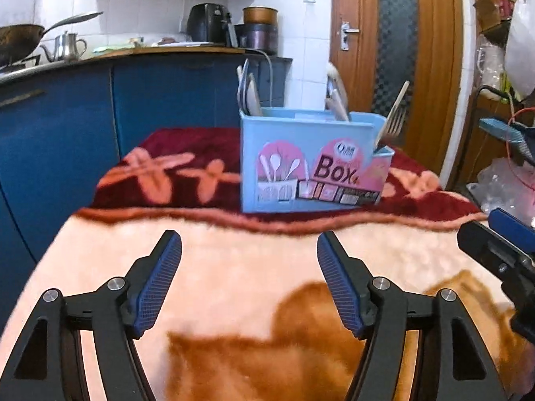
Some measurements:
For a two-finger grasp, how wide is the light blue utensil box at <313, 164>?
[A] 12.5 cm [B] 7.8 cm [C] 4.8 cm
A
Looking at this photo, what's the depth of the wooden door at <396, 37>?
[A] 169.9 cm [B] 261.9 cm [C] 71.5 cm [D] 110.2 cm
D
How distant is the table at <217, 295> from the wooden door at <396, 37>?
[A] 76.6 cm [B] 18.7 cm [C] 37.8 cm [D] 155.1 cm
D
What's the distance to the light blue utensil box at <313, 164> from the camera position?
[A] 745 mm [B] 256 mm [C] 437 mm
B
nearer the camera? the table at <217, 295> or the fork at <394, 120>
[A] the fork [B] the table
B
